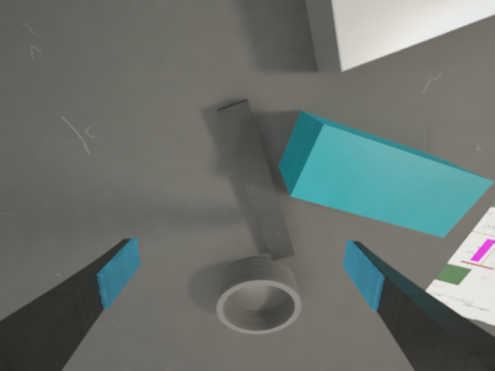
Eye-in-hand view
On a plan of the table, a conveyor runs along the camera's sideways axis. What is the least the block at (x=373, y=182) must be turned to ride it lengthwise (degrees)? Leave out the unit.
18
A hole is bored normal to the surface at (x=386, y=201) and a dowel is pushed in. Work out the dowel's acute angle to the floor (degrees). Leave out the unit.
90
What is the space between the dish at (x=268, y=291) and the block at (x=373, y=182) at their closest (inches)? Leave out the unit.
3
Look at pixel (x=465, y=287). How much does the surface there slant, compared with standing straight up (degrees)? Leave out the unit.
77
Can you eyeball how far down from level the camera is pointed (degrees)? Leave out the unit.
63
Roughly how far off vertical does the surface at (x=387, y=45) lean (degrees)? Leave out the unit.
90
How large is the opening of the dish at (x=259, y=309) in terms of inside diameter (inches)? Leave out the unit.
2
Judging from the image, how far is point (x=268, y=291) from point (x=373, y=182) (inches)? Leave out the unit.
5
